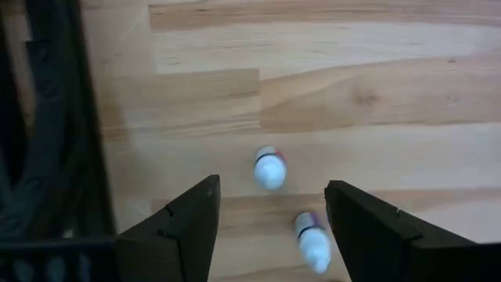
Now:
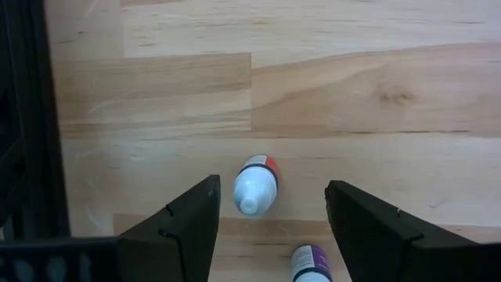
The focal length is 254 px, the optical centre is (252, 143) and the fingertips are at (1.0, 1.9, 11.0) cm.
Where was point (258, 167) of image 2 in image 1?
[271, 155]
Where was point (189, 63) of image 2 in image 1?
[209, 77]
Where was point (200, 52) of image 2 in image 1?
[218, 69]
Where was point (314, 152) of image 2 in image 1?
[310, 142]
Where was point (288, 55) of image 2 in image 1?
[287, 69]
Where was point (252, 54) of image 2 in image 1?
[259, 69]
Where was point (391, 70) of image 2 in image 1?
[363, 79]
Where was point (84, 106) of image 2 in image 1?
[122, 114]
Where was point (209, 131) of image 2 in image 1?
[227, 130]
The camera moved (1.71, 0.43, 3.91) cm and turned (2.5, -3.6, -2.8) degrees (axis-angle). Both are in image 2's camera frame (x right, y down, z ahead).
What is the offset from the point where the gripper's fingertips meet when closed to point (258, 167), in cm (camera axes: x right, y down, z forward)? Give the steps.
In image 1: (271, 155)
Lens distortion: small
Without the rotation = (271, 155) rotated by (-2.5, 3.6, 2.8) degrees = (286, 168)
Parallax in x = 286 − 258 = 28 px
Pixels from centre = 286 − 252 = 34 px
Depth = (focal length × move right − pixels from centre × move ahead) ÷ parallax = (254 × 1.71 − 34 × 3.91) ÷ 28 = (434.34 − 132.94) ÷ 28 = 301.4 ÷ 28 = 10.8 cm
Right of the camera = (x − centre x) × depth ÷ focal length = (258 − 252) × 10.8 ÷ 254 = 0.3 cm
Down from the camera = (y − centre y) × depth ÷ focal length = (167 − 143) × 10.8 ÷ 254 = 1.0 cm
Offset = (right, down, depth) − fingertips = (0.3, 1.0, 10.8) − (1.0, 1.9, 11.0) = (-0.7, -0.9, -0.2) cm
Would closing now pinch that exact spot? yes
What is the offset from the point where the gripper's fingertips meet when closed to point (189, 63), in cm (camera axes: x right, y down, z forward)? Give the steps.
In image 1: (209, 77)
Lens distortion: small
Without the rotation = (209, 77) rotated by (-2.5, 3.6, 2.8) degrees = (229, 88)
Parallax in x = 229 − 189 = 40 px
Pixels from centre = 229 − 252 = -23 px
Depth = (focal length × move right − pixels from centre × move ahead) ÷ parallax = (254 × 1.71 − (-23) × 3.91) ÷ 40 = (434.34 − (-89.93)) ÷ 40 = 524.27 ÷ 40 = 13.1 cm
Right of the camera = (x − centre x) × depth ÷ focal length = (189 − 252) × 13.1 ÷ 254 = -3.2 cm
Down from the camera = (y − centre y) × depth ÷ focal length = (63 − 143) × 13.1 ÷ 254 = -4.1 cm
Offset = (right, down, depth) − fingertips = (-3.2, -4.1, 13.1) − (1.0, 1.9, 11.0) = (-4.2, -6.0, 2.1) cm
Would closing now pinch that exact spot? no
